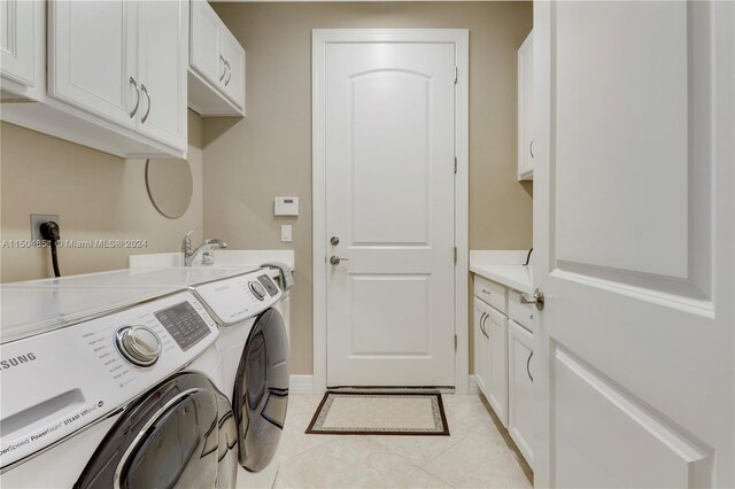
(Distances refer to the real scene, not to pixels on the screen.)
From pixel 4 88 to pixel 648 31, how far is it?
1392 millimetres

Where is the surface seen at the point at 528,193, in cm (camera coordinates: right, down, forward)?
(109, -35, 250)

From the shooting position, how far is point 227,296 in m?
1.03

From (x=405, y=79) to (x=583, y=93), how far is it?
1.88 metres

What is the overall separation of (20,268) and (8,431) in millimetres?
1136

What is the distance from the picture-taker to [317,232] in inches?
98.0

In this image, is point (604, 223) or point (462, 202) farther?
point (462, 202)

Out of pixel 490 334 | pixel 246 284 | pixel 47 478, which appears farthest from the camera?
pixel 490 334

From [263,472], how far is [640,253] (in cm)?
124

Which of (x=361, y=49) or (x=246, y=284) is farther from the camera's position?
(x=361, y=49)

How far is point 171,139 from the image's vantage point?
5.17 ft

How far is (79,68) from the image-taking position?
110cm

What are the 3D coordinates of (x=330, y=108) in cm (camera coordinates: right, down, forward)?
(-25, -92, 249)

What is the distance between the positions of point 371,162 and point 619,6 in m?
1.88

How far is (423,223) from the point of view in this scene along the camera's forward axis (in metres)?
2.47

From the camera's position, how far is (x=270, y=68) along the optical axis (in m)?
2.50

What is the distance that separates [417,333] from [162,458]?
2.01 metres

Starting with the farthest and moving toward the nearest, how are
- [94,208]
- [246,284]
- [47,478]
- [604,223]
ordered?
[94,208] > [246,284] > [604,223] > [47,478]

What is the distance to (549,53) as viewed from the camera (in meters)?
0.92

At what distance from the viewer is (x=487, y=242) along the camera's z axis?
249 cm

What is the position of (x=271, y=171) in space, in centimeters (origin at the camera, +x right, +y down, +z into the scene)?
(-65, -50, 252)

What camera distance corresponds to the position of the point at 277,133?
2518mm
